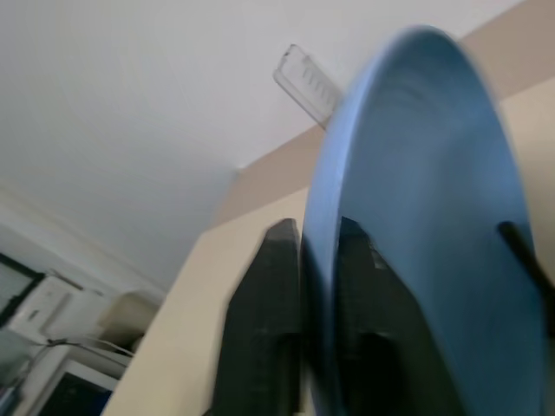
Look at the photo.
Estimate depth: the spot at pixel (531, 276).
About 17.1 centimetres
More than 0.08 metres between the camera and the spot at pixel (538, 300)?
Yes
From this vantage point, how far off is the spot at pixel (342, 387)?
About 6.2 centimetres
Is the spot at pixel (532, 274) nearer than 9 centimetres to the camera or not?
No
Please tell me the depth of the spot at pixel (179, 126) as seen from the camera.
About 79.9 centimetres
